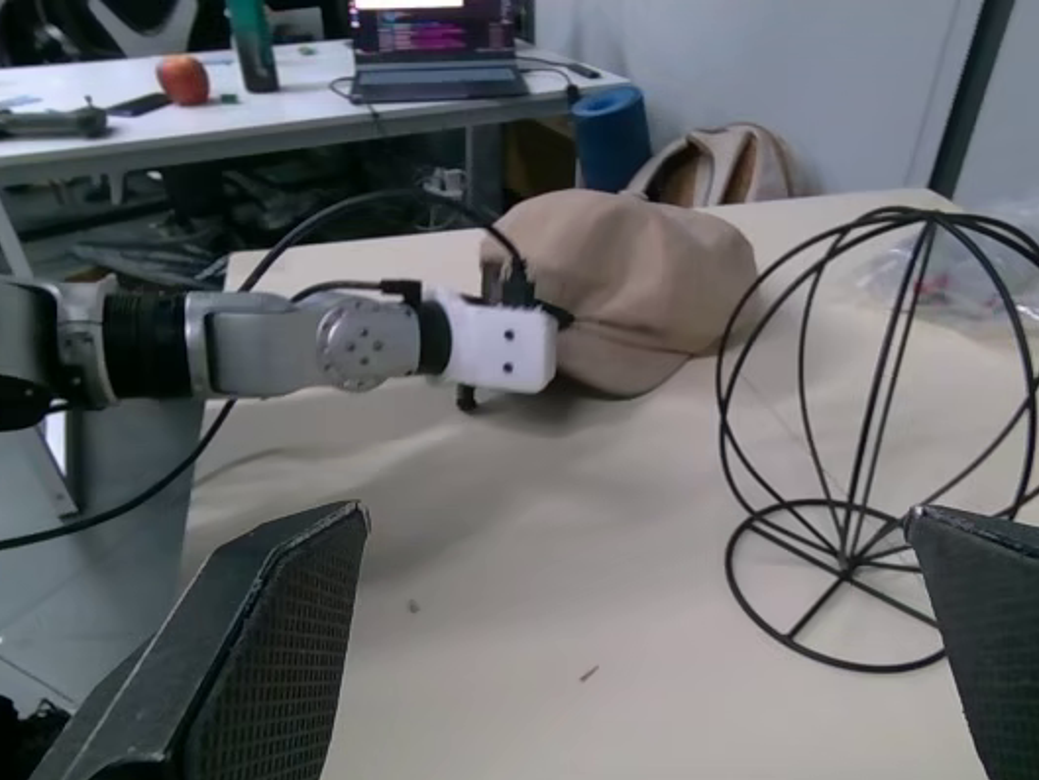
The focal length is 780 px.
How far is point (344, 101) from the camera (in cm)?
127.9
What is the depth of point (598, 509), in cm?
44.9
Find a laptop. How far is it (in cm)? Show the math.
Location: (425, 50)
Edges: (357, 52), (516, 48)
Size in pixels = √((516 - 357)² + (52 - 48)²) = 159 px
Physical size ≈ 27.4 cm
Distance = focal length · physical size / size in pixels = 780 · 27.4 / 159 = 134.4 cm
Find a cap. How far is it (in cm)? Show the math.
Location: (651, 276)
Edges: (607, 195), (680, 366)
Size in pixels = √((680 - 607)² + (366 - 195)²) = 186 px
Physical size ≈ 13.4 cm
Distance = focal length · physical size / size in pixels = 780 · 13.4 / 186 = 56.2 cm
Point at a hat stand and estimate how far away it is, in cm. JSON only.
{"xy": [853, 551], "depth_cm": 41.2}
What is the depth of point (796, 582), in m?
0.40
